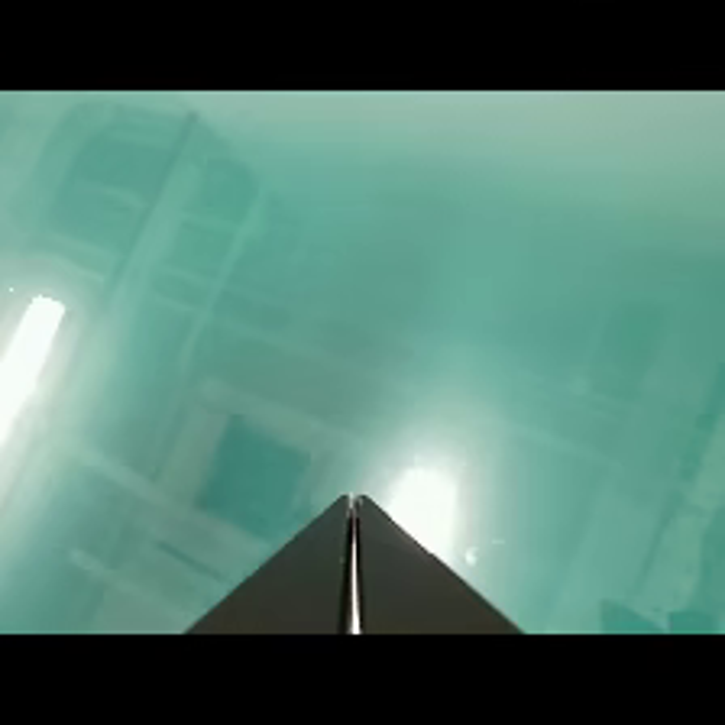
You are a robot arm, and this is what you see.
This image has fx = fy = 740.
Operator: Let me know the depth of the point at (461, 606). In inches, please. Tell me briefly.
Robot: Around 4.4 inches.
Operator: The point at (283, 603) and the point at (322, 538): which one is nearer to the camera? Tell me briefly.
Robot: The point at (283, 603), by the look of it.
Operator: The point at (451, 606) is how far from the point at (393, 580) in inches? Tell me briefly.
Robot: 0.5 inches
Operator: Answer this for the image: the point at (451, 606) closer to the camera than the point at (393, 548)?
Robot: yes
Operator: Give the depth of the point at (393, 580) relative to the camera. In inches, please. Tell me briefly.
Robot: Approximately 4.8 inches.
